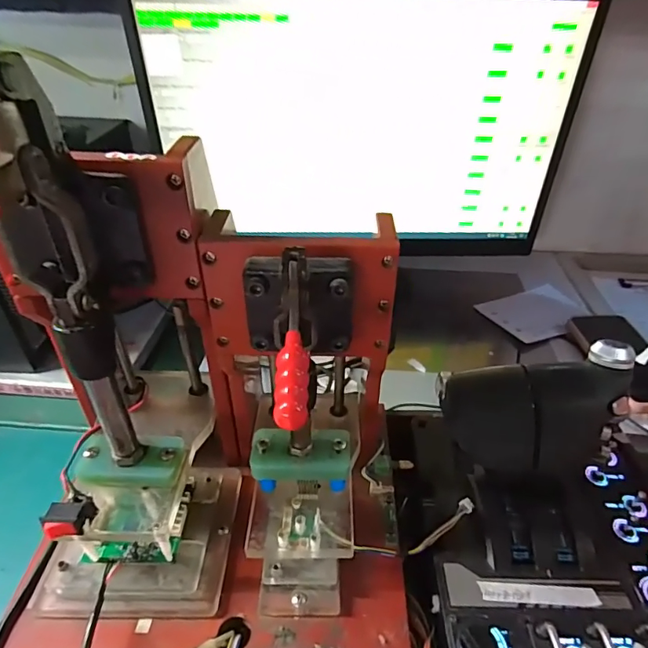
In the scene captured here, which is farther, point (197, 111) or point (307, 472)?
point (197, 111)

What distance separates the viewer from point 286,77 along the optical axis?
53.8cm

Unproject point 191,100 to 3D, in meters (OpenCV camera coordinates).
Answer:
(-0.149, -0.253, 0.545)

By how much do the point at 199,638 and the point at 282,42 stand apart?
21.59 inches

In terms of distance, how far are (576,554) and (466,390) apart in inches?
5.43

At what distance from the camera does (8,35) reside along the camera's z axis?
2.340 feet

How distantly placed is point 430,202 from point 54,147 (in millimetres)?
501

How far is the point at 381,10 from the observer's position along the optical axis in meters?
0.51

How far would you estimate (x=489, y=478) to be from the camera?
359 mm

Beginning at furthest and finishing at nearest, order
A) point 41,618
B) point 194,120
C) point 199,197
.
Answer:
1. point 194,120
2. point 41,618
3. point 199,197

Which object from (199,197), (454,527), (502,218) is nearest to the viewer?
(199,197)

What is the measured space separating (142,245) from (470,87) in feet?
1.51

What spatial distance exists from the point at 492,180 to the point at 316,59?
0.26 meters

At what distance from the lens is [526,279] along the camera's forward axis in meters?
0.74

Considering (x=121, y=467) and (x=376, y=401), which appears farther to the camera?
(x=376, y=401)

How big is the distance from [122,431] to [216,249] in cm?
12.1

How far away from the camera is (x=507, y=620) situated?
0.28 meters

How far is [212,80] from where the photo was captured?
1.754 ft

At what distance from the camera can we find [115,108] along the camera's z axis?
76.2cm

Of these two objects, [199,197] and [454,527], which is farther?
[454,527]

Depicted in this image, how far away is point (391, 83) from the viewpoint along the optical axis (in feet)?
1.80

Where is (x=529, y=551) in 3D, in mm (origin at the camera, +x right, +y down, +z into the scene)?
(148, 163, 316)

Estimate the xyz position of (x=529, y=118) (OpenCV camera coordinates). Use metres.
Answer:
(0.246, -0.244, 0.553)
